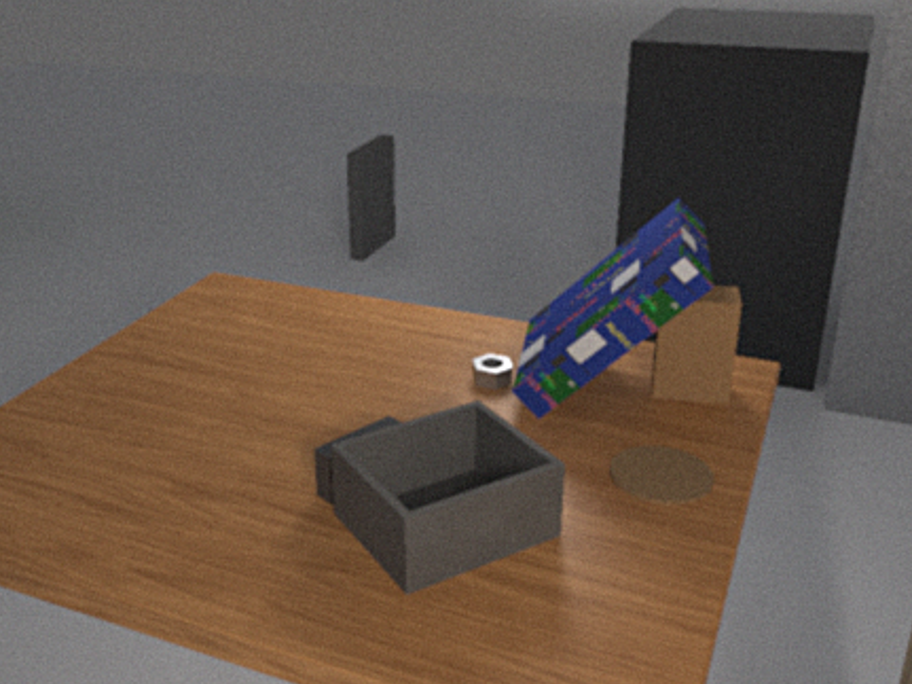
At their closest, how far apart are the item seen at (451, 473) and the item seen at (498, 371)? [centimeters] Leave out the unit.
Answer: 15.2
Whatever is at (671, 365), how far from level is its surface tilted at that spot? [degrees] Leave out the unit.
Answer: 90
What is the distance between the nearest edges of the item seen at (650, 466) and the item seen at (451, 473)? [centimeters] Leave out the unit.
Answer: 8.8
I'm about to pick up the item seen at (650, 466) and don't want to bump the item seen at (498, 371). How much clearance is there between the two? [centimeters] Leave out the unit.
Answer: 17.0
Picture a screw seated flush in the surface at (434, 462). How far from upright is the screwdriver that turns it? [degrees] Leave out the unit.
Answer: 90
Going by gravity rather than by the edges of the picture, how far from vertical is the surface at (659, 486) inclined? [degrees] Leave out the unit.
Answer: 90
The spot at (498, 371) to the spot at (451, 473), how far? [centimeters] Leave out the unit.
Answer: 18.4
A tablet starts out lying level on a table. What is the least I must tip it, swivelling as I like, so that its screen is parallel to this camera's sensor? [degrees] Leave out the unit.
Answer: 64
